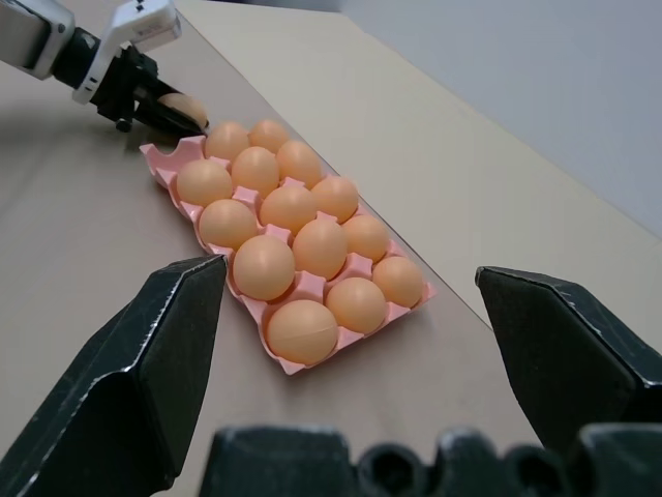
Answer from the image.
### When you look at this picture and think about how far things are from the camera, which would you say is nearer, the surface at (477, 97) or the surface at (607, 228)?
surface at (607, 228)

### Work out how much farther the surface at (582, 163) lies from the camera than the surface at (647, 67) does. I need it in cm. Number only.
8.0

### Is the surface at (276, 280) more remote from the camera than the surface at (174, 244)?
no

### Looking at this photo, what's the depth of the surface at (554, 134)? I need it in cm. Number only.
61.2

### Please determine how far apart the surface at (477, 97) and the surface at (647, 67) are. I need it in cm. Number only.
23.0

